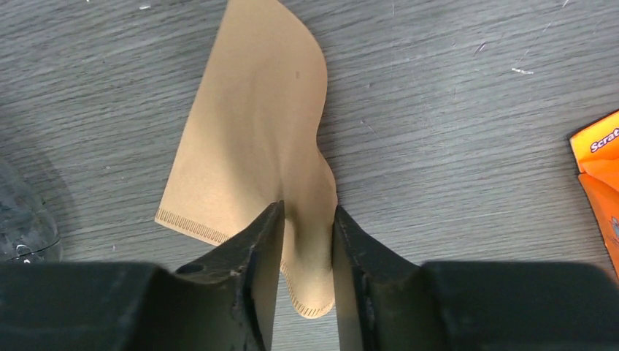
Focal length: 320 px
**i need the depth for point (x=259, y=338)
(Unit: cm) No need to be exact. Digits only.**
8

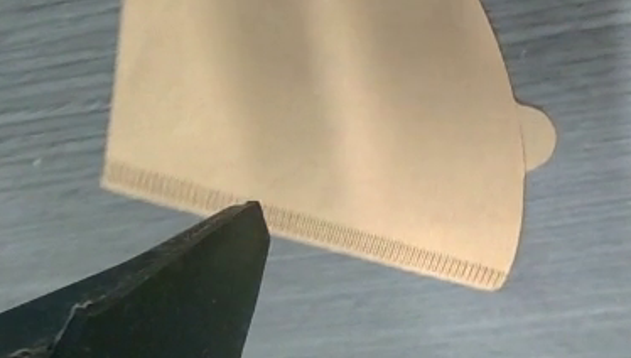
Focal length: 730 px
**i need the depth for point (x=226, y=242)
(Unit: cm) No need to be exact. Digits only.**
14

